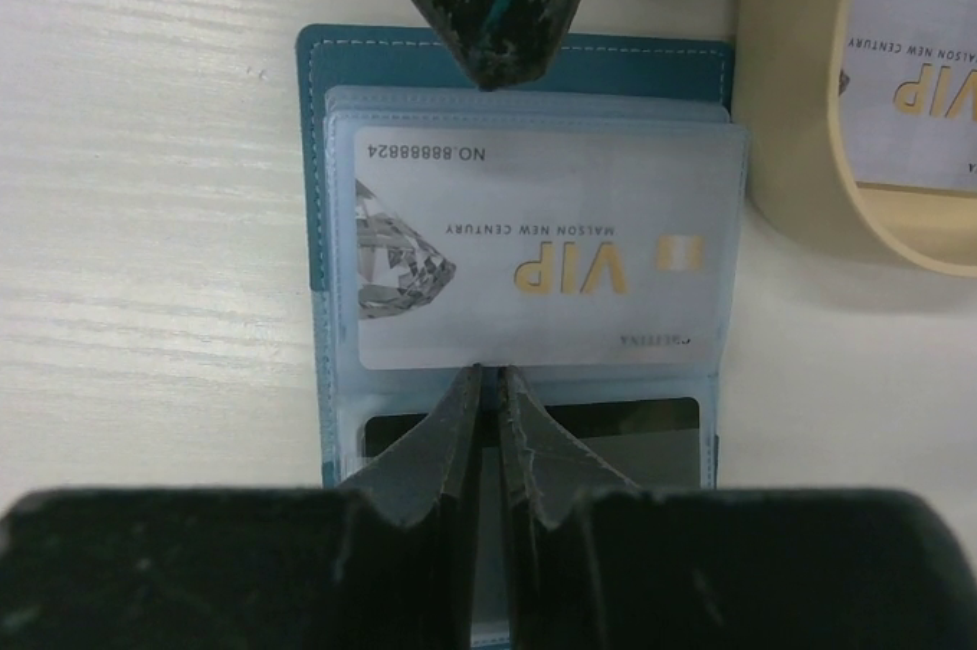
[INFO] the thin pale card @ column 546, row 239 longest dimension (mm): 89
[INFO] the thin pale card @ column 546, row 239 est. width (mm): 54
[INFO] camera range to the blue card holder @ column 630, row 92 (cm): 14.9
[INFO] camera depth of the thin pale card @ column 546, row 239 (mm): 142
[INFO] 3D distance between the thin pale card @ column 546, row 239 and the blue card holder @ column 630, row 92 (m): 0.042
